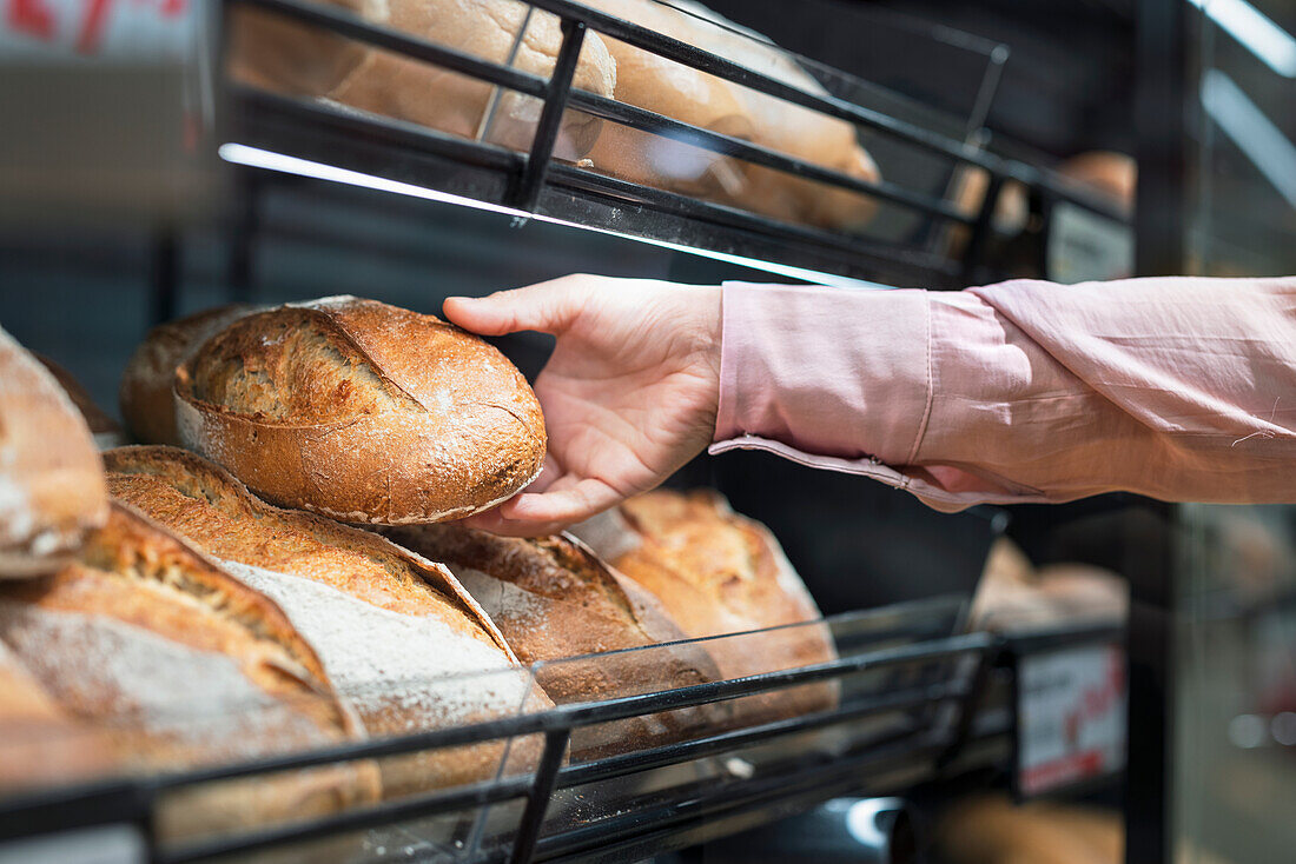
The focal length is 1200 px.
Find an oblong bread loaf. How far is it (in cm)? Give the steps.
Location: (350, 610)
Edge pixels: (125, 447), (533, 755)
Size in the image = √((533 − 125)² + (755 − 447)²) = 511 px
True size ≈ 21.7 cm
Depth = focal length × true size / size in the image = 1200 × 21.7 / 511 = 51.0 cm
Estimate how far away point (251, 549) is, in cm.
52.0
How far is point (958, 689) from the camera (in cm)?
74.2
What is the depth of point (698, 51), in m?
0.56
